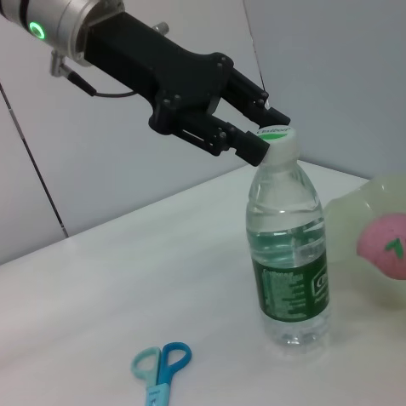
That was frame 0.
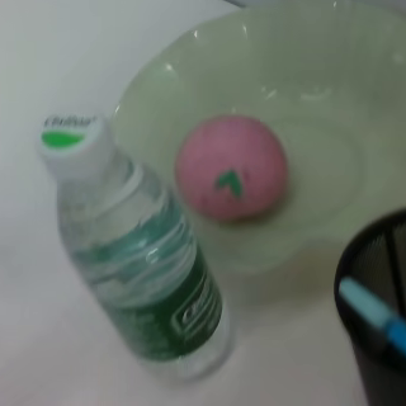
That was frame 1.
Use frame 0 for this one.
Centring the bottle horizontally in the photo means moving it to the left.
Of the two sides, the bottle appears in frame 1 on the left.
